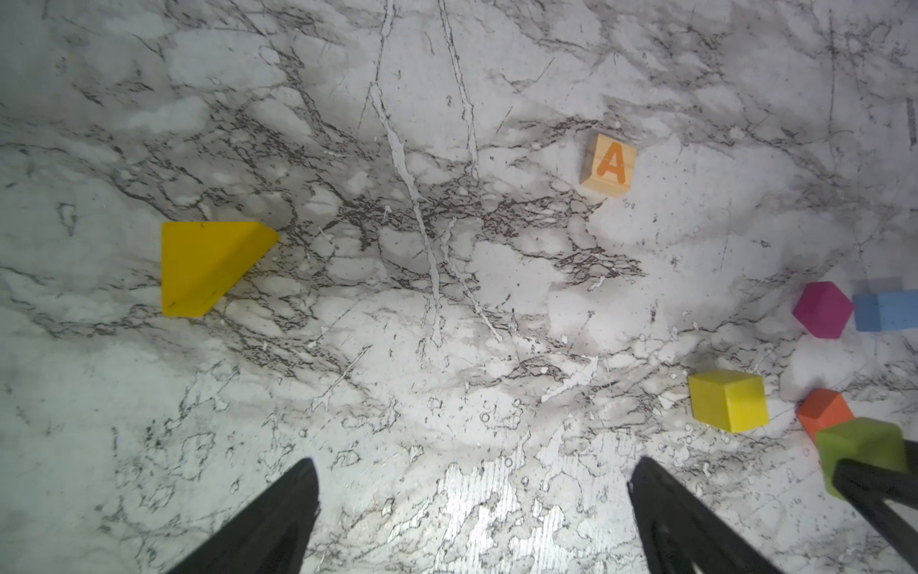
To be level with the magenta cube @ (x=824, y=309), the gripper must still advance 15 centimeters.
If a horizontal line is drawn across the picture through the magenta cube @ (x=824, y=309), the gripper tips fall below it.
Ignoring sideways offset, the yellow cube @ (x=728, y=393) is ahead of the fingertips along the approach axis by 9 centimeters.
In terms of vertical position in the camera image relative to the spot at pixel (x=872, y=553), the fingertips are further up.
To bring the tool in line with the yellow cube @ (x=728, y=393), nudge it right.
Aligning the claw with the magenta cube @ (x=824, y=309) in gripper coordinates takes 27 centimeters right and 3 centimeters down.
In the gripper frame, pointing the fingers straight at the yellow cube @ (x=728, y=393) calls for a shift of 16 centimeters right and 6 centimeters down.
